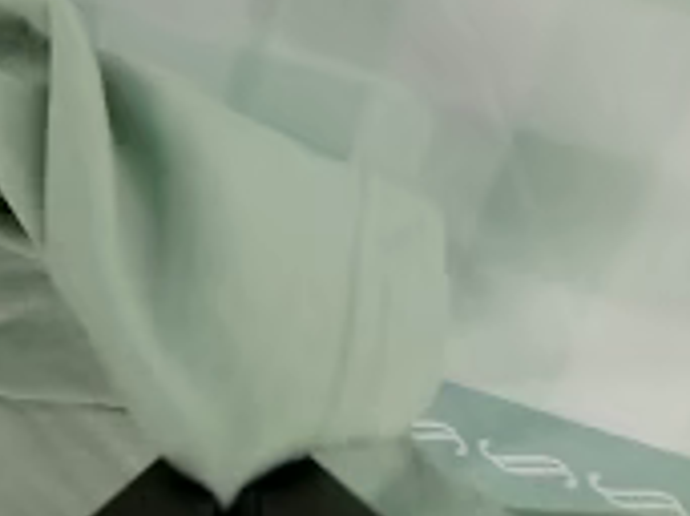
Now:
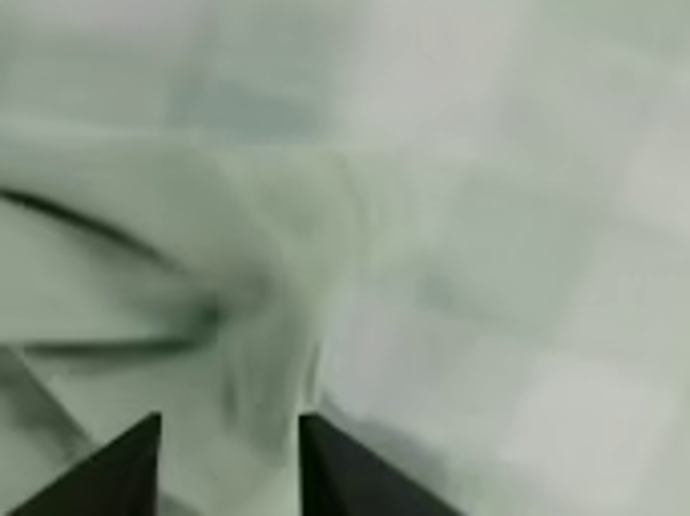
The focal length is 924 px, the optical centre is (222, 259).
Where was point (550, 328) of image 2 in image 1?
out of view
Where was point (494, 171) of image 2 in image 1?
out of view
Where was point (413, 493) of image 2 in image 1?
on the gripper
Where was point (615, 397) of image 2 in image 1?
out of view
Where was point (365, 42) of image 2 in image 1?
out of view
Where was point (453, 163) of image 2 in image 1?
out of view
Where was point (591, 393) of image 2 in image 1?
out of view
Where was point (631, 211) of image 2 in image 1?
out of view
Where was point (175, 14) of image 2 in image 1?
out of view
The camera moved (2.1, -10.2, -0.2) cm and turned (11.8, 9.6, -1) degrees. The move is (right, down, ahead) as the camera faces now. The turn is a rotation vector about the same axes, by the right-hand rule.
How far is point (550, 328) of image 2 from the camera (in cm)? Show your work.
Same point in image 1: out of view, so can't triangulate
Depth by eye ≈ 25.6 cm
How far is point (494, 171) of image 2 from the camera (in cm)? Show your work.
Same point in image 1: out of view, so can't triangulate
Depth by eye ≈ 25.0 cm
